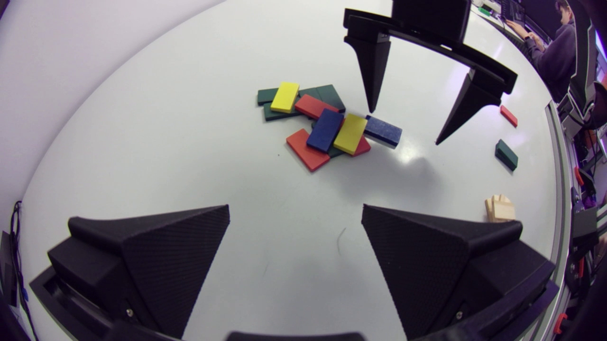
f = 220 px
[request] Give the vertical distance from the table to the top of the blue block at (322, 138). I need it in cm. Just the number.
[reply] 1.8
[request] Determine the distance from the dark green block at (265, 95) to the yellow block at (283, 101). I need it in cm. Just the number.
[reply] 2.8
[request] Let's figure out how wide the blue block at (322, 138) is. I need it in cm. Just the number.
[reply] 2.2
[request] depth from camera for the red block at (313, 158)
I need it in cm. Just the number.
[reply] 19.4
